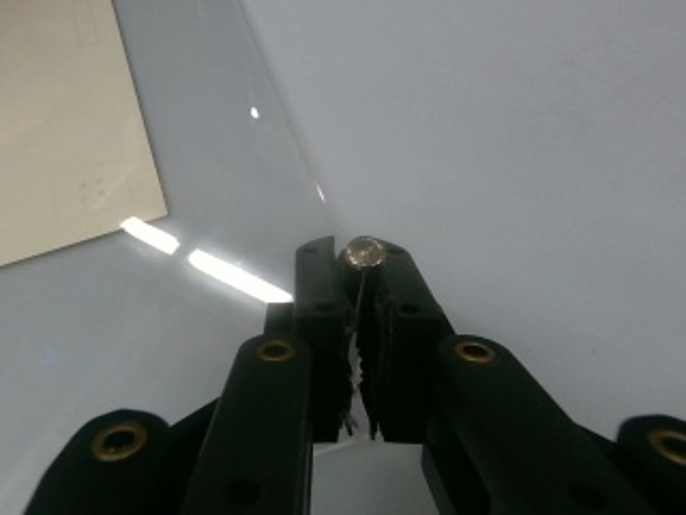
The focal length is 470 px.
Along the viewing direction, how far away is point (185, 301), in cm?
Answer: 14.4 cm
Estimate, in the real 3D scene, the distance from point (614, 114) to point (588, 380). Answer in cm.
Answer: 11.7 cm
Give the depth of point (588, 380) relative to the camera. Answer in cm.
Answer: 13.7 cm
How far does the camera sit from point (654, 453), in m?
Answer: 0.058 m
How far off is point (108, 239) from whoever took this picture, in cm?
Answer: 15.5 cm
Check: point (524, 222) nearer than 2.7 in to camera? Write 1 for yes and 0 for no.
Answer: 0
